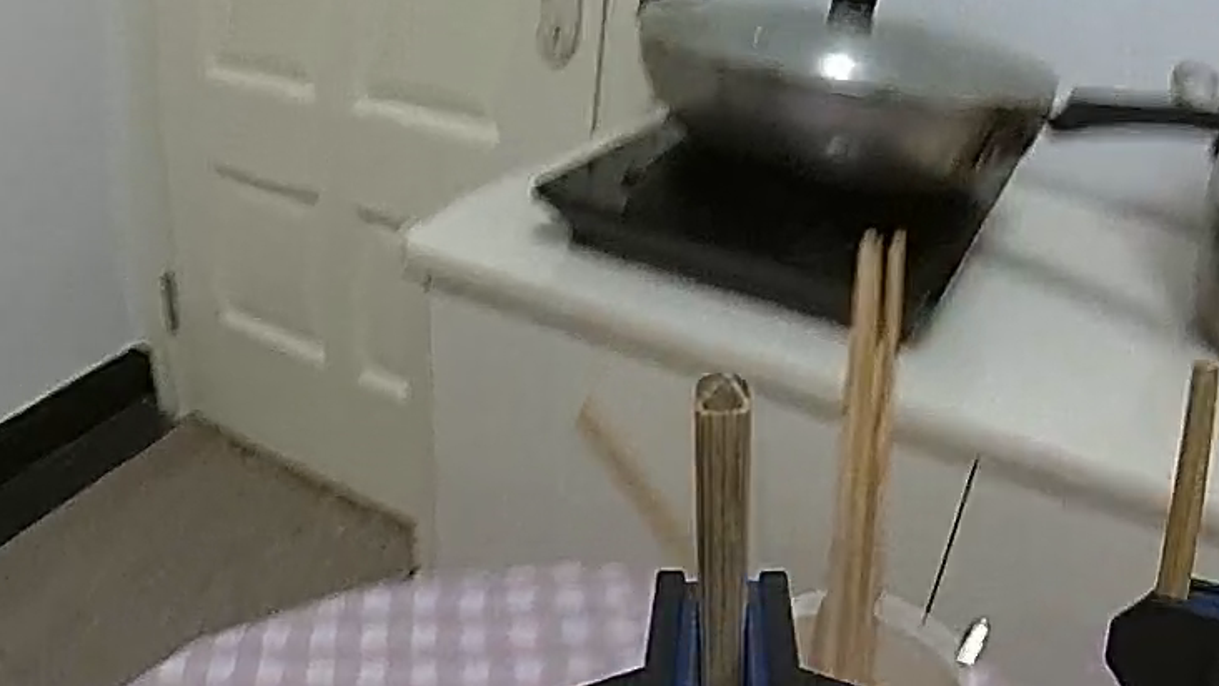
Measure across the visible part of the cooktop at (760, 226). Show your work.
Actual size ≈ 28.6 cm
Edge pixels: (542, 196), (966, 255)
Apparent size = √((966 − 542)² + (255 − 196)²) = 428 px
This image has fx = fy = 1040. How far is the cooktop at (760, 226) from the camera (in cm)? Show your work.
Distance from the camera = focal length × actual size ÷ apparent size = 1040 × 28.6 ÷ 428 = 69.5 cm
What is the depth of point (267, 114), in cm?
136.0
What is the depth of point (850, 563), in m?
0.361
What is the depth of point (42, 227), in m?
1.415
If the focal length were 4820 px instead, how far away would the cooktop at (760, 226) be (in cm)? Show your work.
Distance from the camera = focal length × actual size ÷ apparent size = 4820 × 28.6 ÷ 428 = 322.1 cm
